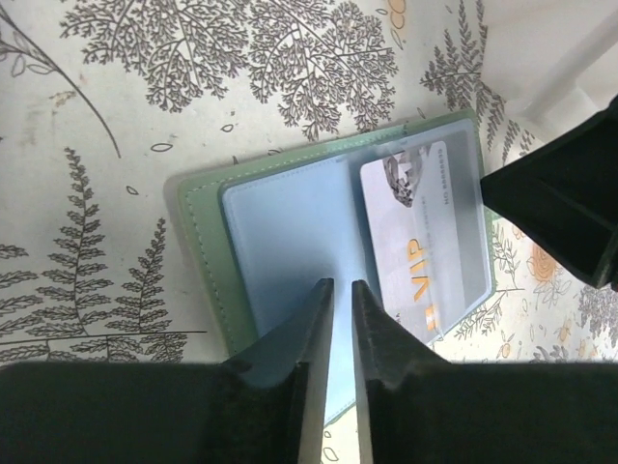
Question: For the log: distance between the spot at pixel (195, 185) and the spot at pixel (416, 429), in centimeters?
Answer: about 10.7 cm

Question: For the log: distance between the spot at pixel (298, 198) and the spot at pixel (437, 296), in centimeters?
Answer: about 8.4 cm

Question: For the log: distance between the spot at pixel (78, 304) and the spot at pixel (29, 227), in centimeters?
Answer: about 2.2 cm

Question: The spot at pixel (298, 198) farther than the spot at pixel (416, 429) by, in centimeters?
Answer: about 11.2 cm

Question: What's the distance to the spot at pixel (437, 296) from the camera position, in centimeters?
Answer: about 18.5 cm

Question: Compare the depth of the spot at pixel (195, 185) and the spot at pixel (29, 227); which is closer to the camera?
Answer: the spot at pixel (29, 227)

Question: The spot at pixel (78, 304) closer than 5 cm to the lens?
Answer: no

